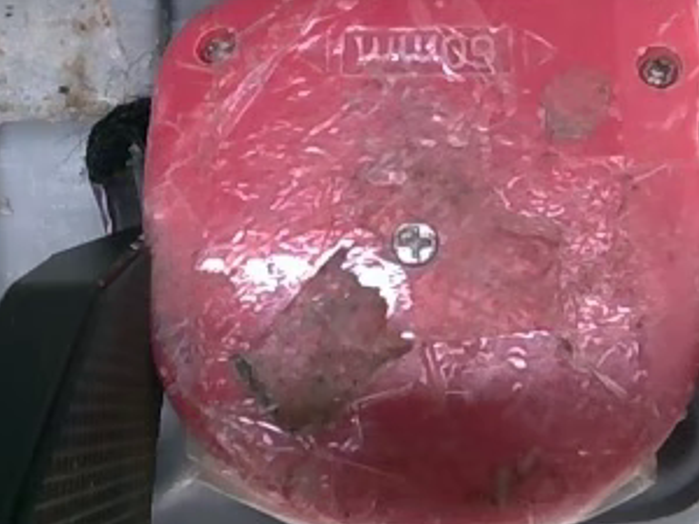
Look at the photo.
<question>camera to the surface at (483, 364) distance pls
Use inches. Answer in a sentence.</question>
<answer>The surface at (483, 364) lies at roughly 3.4 inches from the camera.</answer>
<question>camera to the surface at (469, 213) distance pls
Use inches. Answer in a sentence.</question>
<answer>The surface at (469, 213) lies at roughly 3.5 inches from the camera.</answer>
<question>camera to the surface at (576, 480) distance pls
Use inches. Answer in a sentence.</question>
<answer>The surface at (576, 480) lies at roughly 3.5 inches from the camera.</answer>
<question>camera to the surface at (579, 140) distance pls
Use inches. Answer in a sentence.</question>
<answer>The surface at (579, 140) lies at roughly 3.5 inches from the camera.</answer>
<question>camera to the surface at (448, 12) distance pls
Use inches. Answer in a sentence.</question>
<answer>The surface at (448, 12) lies at roughly 3.5 inches from the camera.</answer>
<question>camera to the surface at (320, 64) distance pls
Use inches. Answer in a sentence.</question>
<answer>The surface at (320, 64) lies at roughly 3.5 inches from the camera.</answer>
